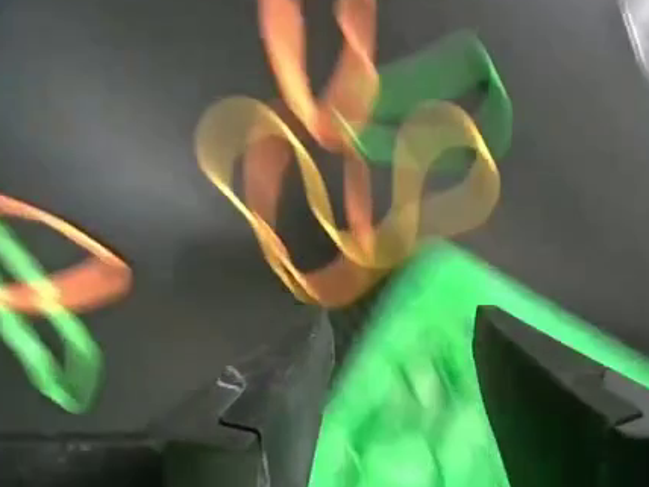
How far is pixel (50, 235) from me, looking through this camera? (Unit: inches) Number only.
7.6
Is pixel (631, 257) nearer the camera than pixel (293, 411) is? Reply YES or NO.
NO.
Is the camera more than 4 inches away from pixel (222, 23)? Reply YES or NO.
YES.
